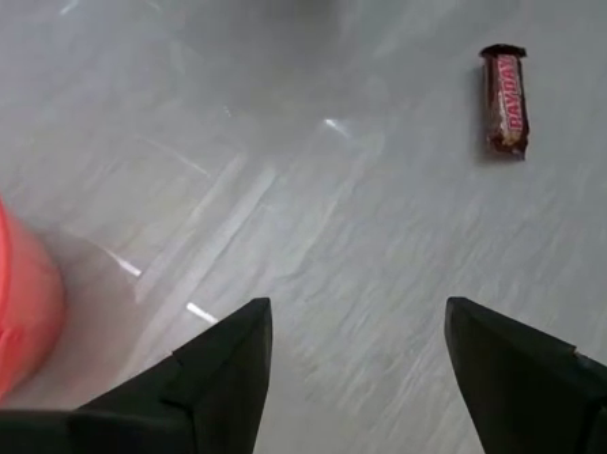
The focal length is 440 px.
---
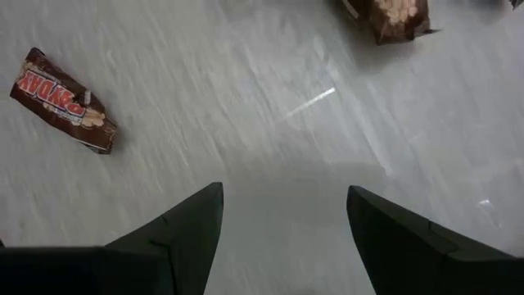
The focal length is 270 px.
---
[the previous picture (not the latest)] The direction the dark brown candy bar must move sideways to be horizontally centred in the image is left.
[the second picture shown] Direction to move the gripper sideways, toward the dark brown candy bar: left.
